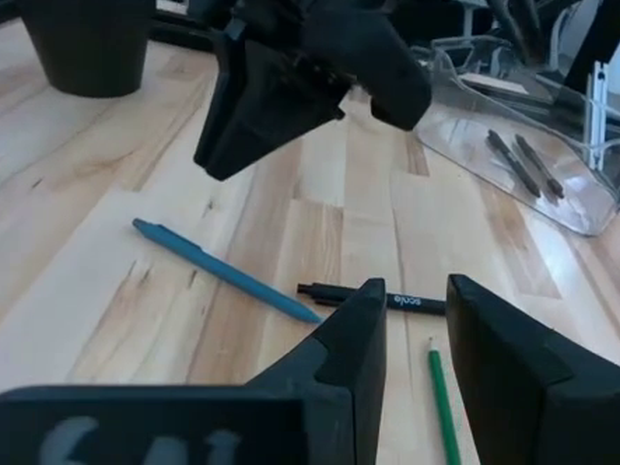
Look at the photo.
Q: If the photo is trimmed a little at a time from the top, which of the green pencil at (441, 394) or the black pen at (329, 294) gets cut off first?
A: the black pen
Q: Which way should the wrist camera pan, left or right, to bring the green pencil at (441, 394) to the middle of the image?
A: right
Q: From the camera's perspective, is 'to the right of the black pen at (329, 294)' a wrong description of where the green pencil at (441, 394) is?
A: no
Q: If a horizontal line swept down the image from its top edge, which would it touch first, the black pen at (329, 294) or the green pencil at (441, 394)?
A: the black pen
